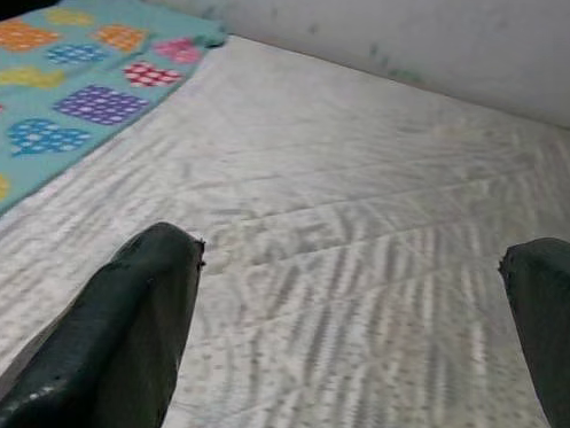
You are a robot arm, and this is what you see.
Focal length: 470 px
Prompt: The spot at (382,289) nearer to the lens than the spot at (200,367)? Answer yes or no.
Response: no

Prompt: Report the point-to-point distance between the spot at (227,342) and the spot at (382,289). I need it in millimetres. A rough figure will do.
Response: 224

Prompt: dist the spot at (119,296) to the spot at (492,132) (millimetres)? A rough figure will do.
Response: 1185

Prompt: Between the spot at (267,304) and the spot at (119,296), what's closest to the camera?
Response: spot at (119,296)

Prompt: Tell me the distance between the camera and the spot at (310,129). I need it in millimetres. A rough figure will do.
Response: 958

